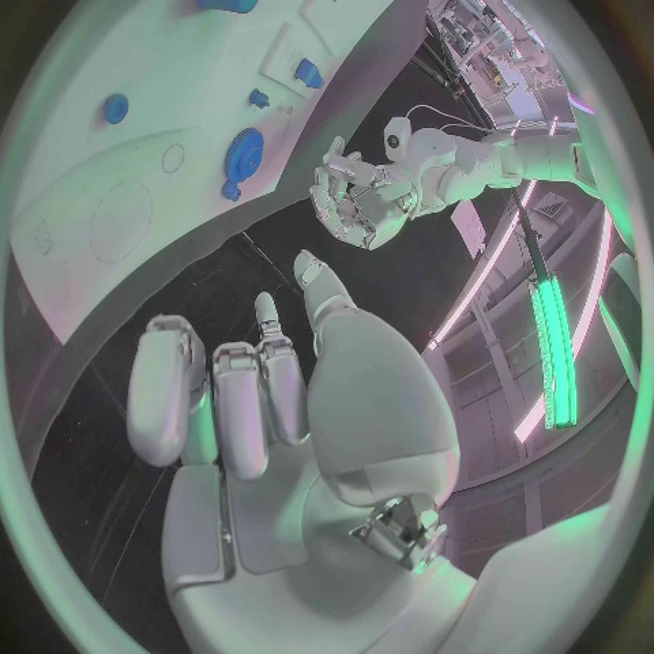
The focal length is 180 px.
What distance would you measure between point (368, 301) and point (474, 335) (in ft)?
8.515

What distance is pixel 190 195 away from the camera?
0.154m

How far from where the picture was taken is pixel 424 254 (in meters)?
0.989

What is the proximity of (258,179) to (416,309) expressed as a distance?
1088 mm

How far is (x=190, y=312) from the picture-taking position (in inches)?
22.62

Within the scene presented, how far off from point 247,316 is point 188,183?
672 mm

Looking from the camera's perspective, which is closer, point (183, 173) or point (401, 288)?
point (183, 173)

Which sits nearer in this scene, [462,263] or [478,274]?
[462,263]

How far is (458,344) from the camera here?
250.4 centimetres

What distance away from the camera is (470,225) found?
930 mm

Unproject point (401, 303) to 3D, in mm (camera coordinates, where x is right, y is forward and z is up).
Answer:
(490, 1062, 114)

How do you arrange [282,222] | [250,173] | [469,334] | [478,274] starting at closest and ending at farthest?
[250,173]
[282,222]
[478,274]
[469,334]

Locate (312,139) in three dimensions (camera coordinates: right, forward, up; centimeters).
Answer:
(-1.9, 33.0, 33.3)

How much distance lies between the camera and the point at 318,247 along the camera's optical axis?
37.48 inches

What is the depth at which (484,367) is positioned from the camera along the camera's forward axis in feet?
7.094

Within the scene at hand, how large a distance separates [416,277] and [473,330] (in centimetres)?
233.1

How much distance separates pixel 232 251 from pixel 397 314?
0.947 meters

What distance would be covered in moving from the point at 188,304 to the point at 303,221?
0.640 m

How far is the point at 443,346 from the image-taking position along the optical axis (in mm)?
2563

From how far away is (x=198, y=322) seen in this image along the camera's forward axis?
1.974 ft

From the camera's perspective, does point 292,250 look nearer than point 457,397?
Yes

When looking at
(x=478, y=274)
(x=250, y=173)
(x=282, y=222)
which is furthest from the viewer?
(x=478, y=274)

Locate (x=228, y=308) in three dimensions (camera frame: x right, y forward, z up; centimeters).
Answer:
(-38.8, 70.9, 5.9)
